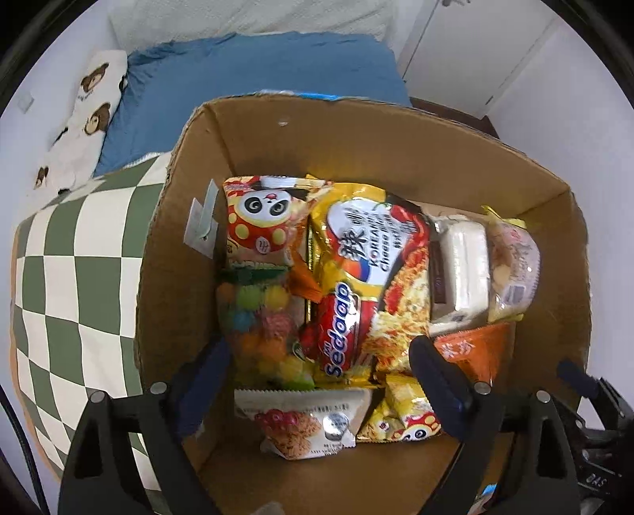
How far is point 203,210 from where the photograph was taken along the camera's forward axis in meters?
0.143

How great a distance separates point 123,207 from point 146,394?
0.200 meters

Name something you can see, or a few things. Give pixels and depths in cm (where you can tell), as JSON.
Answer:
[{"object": "noodle pack", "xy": [380, 277], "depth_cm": 16.6}, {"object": "green checked cloth", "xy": [79, 254]}, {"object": "cardboard box", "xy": [254, 131], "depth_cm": 13.4}]

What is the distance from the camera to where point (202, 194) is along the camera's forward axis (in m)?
0.138

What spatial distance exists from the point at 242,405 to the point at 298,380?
0.041 m

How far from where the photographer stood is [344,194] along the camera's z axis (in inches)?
7.34

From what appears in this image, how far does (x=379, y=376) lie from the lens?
16.5 cm

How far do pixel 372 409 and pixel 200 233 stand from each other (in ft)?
0.626

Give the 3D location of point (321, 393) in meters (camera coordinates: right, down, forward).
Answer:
(0.001, 0.076, 0.137)

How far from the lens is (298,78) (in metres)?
0.685

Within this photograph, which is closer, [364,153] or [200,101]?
[364,153]

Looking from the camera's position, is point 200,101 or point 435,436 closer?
point 435,436

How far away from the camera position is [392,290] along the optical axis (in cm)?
16.6

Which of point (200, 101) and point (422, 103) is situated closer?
point (200, 101)

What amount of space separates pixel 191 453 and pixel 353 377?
0.414 feet

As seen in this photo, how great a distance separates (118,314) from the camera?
16.4cm

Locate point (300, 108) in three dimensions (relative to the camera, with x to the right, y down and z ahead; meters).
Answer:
(-0.012, -0.093, 0.118)

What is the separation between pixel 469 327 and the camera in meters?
0.190
